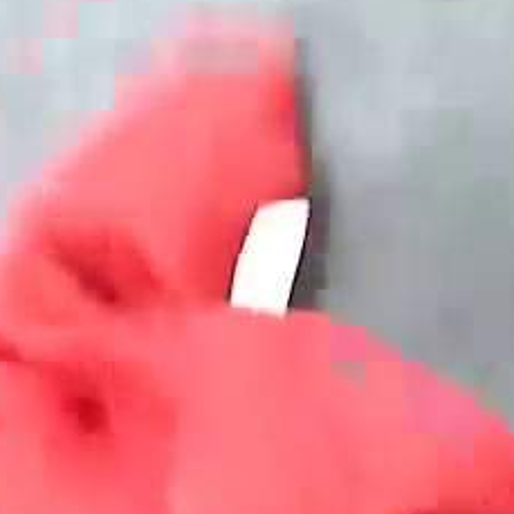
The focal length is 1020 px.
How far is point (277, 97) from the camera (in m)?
0.280
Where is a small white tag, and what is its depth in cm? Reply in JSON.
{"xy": [270, 257], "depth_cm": 27.3}
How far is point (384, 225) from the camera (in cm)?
29.8
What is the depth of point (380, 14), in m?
0.296
